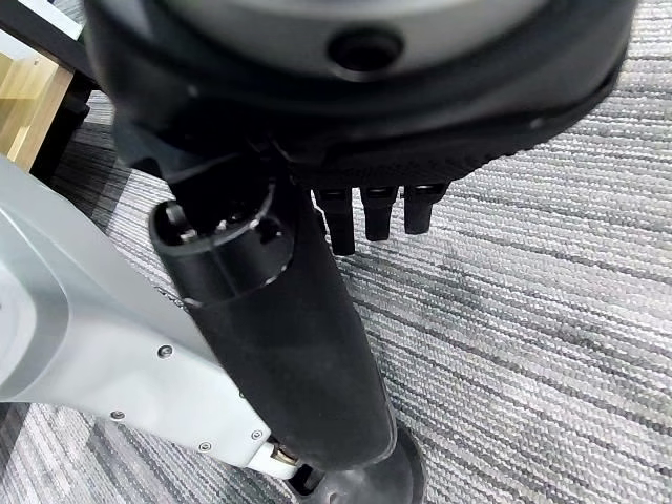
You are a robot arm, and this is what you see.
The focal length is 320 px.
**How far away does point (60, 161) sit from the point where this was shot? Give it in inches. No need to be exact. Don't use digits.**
Twenty-two inches

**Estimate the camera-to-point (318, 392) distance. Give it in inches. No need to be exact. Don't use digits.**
Three inches

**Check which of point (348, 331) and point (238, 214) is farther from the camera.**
Point (348, 331)

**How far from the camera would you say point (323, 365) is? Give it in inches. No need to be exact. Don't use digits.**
Three inches

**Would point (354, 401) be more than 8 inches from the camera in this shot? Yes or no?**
No

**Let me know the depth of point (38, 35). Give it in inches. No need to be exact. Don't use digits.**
Eleven inches

